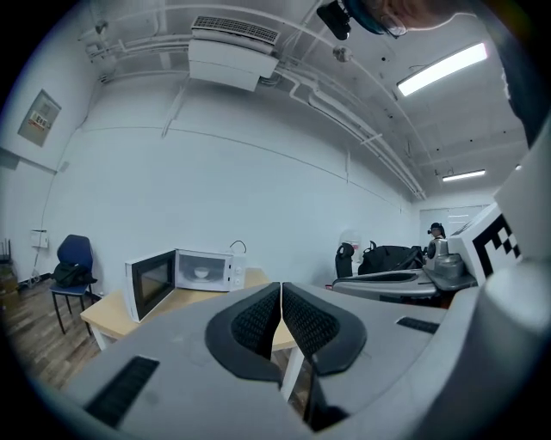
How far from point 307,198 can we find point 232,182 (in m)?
0.917

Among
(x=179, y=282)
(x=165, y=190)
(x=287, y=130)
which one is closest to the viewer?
(x=179, y=282)

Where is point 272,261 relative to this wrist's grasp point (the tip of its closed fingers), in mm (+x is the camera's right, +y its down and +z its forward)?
(-64, 418, 1272)

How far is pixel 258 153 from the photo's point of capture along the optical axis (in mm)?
1386

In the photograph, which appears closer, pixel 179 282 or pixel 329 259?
pixel 179 282

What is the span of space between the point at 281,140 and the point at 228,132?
2.156ft

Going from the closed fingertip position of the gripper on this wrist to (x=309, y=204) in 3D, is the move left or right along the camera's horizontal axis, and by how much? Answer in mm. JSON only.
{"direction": "right", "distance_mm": 393}

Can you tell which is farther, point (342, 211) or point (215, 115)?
point (342, 211)

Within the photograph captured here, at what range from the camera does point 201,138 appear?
1147 millimetres

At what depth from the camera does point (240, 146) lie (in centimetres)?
130.9

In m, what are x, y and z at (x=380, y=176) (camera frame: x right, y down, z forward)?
(2.256, -0.933, 2.357)

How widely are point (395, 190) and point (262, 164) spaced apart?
3.497 meters

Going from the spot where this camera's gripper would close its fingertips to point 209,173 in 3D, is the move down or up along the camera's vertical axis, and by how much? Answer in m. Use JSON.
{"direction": "up", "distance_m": 0.512}

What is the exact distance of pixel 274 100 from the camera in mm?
1503

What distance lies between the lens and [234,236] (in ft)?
4.089

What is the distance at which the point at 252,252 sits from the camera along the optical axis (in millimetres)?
1306

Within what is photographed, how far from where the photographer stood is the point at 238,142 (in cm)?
130.3

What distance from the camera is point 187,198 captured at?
1.085 metres

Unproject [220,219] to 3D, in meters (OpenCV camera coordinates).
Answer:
(-0.552, 0.008, 1.204)

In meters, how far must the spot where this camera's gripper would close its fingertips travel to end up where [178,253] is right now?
0.752

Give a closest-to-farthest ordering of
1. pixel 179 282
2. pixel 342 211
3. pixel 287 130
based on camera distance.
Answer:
pixel 179 282 → pixel 287 130 → pixel 342 211

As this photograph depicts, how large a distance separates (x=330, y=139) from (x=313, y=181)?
896 millimetres

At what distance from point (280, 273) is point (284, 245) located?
33.0cm

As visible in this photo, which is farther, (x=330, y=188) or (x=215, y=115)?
(x=330, y=188)

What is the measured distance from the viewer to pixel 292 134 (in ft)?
5.157

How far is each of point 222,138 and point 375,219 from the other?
9.398ft

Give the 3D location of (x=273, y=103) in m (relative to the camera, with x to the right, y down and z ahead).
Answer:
(-0.061, -1.651, 1.495)
